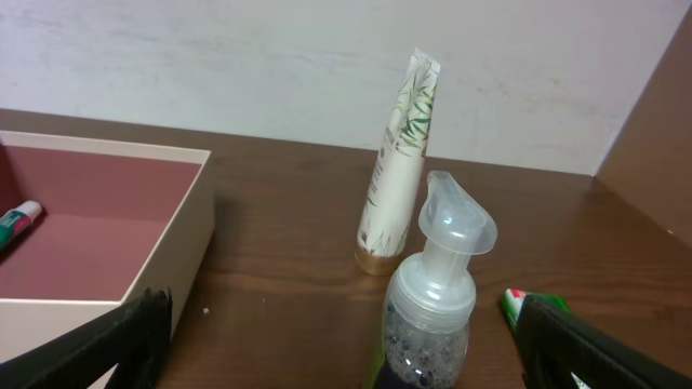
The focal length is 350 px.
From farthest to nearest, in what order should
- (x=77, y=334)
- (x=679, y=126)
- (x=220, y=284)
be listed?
(x=679, y=126), (x=220, y=284), (x=77, y=334)

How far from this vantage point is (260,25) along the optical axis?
0.512m

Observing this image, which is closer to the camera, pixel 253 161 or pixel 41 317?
pixel 41 317

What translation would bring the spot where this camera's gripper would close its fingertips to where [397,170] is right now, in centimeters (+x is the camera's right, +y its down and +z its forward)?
(4.6, -5.4, 19.7)

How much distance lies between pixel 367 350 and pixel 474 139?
1.527 feet

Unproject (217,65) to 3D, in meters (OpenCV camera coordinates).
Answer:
(-0.193, -0.197, 0.540)

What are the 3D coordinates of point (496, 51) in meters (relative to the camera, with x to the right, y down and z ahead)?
(0.243, -0.223, 0.549)

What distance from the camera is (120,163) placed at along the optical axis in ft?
1.096

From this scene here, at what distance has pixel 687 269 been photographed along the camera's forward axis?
441 mm

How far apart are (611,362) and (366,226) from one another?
27.5 centimetres

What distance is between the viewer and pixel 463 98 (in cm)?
58.6

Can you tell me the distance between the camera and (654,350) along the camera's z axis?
32.0cm

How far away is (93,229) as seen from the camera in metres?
0.352

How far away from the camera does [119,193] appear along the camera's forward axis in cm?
35.2

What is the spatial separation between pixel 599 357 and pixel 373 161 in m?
0.526

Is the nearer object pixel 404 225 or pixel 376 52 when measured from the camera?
pixel 404 225

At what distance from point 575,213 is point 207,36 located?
615 millimetres

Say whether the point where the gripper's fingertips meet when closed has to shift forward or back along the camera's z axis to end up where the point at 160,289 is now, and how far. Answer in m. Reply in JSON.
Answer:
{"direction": "forward", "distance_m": 0.131}

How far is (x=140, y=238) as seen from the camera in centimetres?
35.0

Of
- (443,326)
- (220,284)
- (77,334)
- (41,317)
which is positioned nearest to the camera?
(77,334)

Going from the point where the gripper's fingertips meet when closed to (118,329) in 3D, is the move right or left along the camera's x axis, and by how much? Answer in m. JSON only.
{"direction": "left", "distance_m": 0.047}

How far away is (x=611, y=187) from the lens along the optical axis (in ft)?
2.074

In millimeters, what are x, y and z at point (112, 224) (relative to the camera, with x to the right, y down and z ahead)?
(-239, 33, 362)

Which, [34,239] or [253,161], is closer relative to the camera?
[34,239]

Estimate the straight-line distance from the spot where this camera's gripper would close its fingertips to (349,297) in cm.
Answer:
23.7

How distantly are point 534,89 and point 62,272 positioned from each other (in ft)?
2.218

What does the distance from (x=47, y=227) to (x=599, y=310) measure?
0.563 meters
